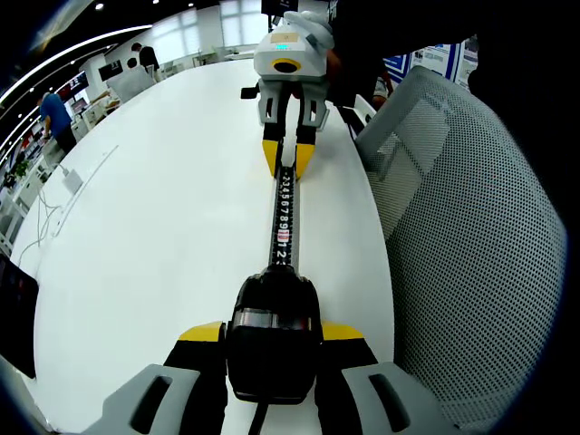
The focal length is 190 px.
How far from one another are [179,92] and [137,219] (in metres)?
0.66

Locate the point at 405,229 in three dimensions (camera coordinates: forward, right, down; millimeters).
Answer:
(204, 156, 2)

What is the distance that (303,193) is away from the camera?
0.754 feet

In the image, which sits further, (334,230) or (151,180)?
(151,180)

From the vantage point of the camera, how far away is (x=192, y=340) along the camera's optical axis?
7.1 cm

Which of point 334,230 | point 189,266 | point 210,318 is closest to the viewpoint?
point 210,318

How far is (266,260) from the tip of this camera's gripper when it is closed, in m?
0.07

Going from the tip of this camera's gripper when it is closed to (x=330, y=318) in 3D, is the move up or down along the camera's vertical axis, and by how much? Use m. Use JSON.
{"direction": "down", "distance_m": 0.021}

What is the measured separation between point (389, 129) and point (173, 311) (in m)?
0.39

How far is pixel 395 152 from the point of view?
0.809ft

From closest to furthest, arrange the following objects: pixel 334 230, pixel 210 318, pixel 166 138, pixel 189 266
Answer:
pixel 210 318 → pixel 189 266 → pixel 334 230 → pixel 166 138

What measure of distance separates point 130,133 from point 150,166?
281 millimetres

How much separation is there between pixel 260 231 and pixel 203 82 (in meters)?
0.83

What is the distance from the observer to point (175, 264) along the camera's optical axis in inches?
7.01

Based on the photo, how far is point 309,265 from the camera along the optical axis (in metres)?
0.18

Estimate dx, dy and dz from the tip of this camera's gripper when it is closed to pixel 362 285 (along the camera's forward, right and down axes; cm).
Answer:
(5.2, 7.5, -0.4)

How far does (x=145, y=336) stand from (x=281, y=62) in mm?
300

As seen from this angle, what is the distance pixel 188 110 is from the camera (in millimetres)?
411

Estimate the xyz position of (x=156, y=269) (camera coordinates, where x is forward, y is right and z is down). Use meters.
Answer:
(0.174, -0.133, 0.044)

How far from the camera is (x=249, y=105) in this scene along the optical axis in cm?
39.3

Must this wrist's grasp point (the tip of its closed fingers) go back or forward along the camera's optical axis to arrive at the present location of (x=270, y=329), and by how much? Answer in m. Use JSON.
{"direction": "back", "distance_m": 0.042}

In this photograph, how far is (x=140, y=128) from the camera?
1.262ft

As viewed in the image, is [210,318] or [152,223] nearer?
[210,318]

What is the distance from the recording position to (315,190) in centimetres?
23.2

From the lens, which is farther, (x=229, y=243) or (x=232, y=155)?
(x=232, y=155)

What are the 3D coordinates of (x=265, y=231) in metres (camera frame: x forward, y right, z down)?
(0.200, -0.016, 0.003)

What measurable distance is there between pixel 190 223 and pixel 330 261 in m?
0.16
